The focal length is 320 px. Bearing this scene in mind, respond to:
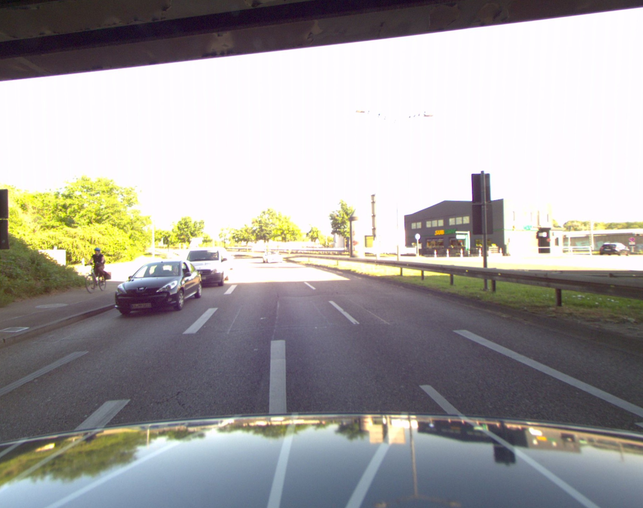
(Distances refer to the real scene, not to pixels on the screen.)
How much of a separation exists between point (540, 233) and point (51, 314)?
52941 mm

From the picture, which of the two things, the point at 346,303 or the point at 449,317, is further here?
the point at 346,303

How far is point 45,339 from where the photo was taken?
648cm

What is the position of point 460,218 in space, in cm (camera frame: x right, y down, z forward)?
(2005, -517, 4910)

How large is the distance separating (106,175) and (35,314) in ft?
191

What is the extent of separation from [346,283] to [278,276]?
6.89 metres

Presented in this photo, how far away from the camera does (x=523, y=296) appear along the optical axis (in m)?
9.48

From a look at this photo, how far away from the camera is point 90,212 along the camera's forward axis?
47.6 m

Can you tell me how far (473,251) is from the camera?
43543mm

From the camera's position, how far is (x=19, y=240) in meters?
13.3

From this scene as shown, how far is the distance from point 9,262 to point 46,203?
48.8 meters

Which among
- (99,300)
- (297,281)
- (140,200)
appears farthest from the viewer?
(140,200)

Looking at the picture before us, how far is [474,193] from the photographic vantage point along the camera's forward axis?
9.91 meters

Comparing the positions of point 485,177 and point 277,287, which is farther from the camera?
point 277,287

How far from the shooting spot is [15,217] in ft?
132

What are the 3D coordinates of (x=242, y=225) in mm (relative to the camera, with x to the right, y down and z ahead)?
(-18239, -6485, 72454)

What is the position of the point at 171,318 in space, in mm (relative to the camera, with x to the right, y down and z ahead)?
(-3964, 1709, 8266)

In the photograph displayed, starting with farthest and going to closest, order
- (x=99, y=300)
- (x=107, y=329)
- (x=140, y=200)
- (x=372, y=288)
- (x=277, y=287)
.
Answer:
(x=140, y=200) → (x=277, y=287) → (x=372, y=288) → (x=99, y=300) → (x=107, y=329)

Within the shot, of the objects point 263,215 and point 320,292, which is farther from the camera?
point 263,215

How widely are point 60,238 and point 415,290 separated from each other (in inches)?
1741

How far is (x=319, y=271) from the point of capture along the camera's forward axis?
23.4m

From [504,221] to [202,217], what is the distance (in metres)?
45.8

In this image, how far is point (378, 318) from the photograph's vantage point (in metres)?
7.67
